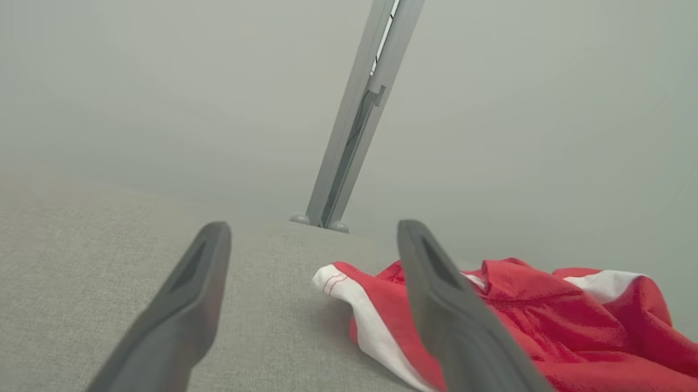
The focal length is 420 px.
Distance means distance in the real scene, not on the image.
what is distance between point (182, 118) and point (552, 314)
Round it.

57 cm

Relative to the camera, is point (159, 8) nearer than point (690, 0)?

yes

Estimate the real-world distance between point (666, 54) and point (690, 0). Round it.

9 cm

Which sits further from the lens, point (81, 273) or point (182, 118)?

point (182, 118)

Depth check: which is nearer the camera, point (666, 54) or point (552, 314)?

point (552, 314)

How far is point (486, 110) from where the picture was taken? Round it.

73 cm

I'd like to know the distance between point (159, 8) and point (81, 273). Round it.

45 cm

